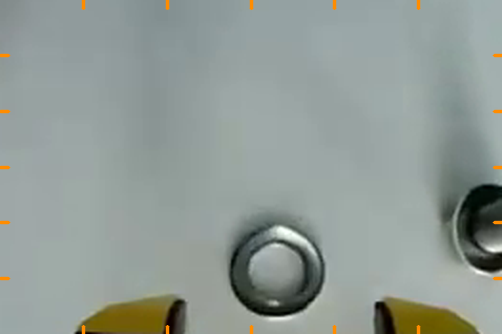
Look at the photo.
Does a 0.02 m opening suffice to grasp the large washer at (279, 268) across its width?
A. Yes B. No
B. No
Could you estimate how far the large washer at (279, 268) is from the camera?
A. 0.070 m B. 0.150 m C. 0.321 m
B. 0.150 m
